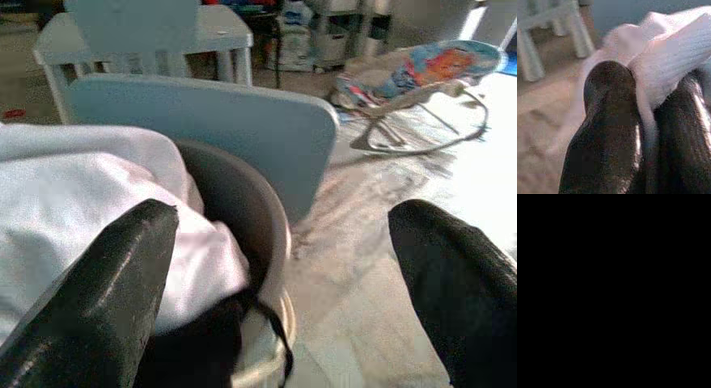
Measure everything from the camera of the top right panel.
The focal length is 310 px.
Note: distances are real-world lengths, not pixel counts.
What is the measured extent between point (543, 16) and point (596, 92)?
3.785 feet

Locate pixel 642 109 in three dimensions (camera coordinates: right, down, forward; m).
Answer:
(0.006, 0.003, 0.069)

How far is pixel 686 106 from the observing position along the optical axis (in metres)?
0.07

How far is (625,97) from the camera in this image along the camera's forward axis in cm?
6.8

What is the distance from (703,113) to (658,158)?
0.01 m

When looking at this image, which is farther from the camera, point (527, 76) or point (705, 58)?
point (527, 76)

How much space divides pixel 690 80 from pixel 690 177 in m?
0.02

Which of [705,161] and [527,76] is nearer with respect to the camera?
[705,161]

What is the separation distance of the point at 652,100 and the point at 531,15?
1151 mm

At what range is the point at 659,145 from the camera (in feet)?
0.23

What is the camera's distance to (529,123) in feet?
3.68

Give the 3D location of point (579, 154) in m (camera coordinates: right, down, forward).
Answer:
(-0.007, 0.011, 0.063)

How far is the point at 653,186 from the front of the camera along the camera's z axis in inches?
2.75

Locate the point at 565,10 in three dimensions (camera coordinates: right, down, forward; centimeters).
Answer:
(-19.0, -34.2, 118.7)

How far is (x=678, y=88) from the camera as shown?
0.07 meters

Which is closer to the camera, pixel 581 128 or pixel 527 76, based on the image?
pixel 581 128

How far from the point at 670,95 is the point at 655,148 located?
0.040ft

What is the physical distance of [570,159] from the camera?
0.07 metres

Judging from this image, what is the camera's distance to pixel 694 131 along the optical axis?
0.207ft

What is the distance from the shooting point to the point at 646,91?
0.07m
